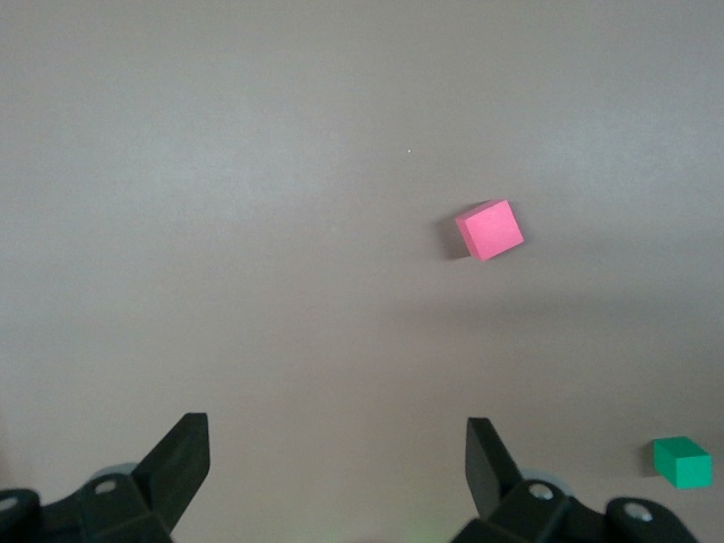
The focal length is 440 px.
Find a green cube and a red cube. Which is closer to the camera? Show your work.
Green cube: pixel (683, 460), depth ≈ 61.8 cm
Red cube: pixel (490, 231), depth ≈ 55.6 cm
Depths: 55.6 < 61.8
Closer: red cube
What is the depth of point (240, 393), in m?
0.663
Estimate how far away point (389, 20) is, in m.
0.569
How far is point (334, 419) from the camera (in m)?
0.669
